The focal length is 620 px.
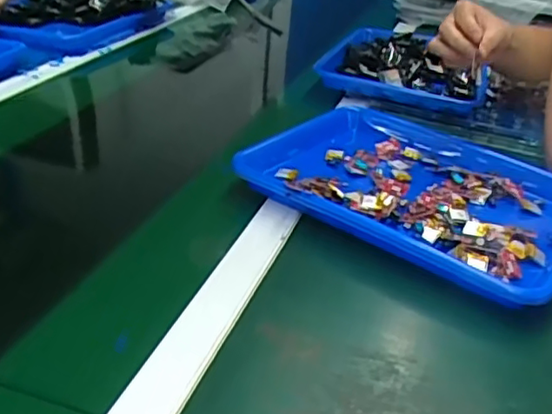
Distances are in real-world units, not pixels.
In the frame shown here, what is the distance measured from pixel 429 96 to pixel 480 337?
452 millimetres

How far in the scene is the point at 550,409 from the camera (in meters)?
0.419

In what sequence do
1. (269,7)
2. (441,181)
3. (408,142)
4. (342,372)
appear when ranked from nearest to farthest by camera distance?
1. (342,372)
2. (441,181)
3. (408,142)
4. (269,7)

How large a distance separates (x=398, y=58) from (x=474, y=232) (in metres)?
0.467

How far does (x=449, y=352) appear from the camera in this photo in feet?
1.533

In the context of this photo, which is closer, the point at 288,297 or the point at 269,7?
the point at 288,297

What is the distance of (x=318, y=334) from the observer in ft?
1.531

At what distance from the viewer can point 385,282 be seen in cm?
55.0

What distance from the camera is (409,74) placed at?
0.894m

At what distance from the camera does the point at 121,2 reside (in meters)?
1.110

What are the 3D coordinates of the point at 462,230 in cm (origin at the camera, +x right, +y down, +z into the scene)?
(17.8, 2.3, 58.3)

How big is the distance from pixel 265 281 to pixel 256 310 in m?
0.039

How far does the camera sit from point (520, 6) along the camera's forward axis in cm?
124.9

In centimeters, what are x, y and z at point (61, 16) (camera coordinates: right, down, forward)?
(-38.9, -34.5, 114.0)

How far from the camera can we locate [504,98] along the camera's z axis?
92.1 cm

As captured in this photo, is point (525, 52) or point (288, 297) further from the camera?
point (525, 52)

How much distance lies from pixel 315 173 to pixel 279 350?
0.860 feet

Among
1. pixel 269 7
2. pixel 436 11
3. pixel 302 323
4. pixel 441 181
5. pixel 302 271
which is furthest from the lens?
pixel 269 7

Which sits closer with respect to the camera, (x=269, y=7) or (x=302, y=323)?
(x=302, y=323)

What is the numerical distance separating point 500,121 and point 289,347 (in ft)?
1.842

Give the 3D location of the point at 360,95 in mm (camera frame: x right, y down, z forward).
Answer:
(123, -163, 898)

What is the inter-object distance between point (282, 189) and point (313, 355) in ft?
0.638

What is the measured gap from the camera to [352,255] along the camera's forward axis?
58.0 centimetres
